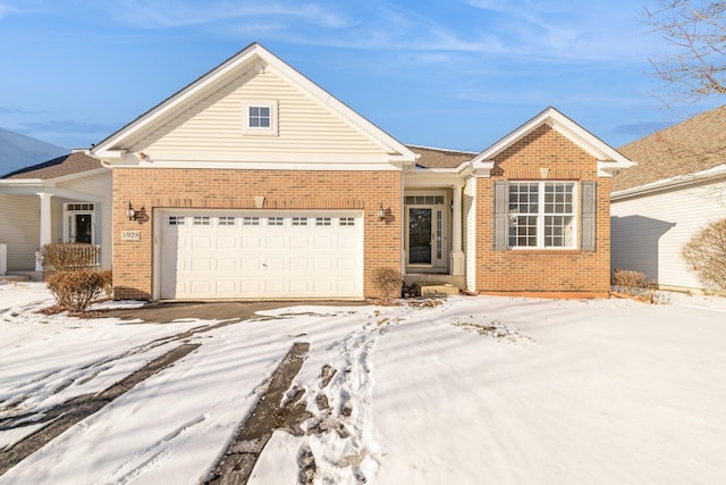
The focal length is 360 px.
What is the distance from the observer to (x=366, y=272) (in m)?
9.59

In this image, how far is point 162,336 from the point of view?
6.09 metres

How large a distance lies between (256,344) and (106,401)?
83.8 inches

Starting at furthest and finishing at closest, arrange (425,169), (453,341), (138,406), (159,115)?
1. (425,169)
2. (159,115)
3. (453,341)
4. (138,406)

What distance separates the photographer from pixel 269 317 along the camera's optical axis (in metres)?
7.52

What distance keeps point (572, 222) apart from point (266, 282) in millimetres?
8808

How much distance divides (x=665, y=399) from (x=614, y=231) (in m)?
13.4

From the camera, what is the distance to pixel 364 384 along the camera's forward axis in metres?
4.01

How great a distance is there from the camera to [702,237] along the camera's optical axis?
34.2ft

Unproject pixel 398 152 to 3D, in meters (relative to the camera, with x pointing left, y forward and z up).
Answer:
(-0.96, 9.59, 2.40)

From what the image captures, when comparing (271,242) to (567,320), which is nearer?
(567,320)

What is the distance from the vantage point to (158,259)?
371 inches

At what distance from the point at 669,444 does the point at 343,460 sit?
2590 mm

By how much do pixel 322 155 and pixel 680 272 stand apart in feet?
38.8

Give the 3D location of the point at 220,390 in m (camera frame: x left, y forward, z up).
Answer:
(1.54, 3.88, -1.60)

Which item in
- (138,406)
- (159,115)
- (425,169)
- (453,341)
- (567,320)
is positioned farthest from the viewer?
(425,169)

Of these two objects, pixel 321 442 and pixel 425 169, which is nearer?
pixel 321 442

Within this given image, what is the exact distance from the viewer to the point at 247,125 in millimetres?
9547

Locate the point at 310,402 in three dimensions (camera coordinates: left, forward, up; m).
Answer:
(0.53, 3.63, -1.62)

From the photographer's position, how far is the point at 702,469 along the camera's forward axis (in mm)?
2537

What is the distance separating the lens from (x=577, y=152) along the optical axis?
33.4ft

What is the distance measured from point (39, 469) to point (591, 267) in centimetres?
1164
